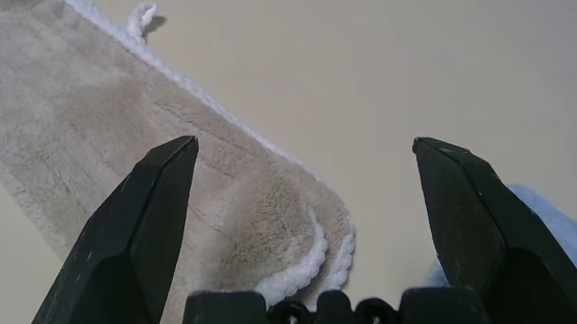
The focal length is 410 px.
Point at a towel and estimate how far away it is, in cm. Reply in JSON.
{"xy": [63, 97], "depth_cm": 24.6}
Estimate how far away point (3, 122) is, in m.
0.23
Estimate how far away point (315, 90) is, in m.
0.30
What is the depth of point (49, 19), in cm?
30.2
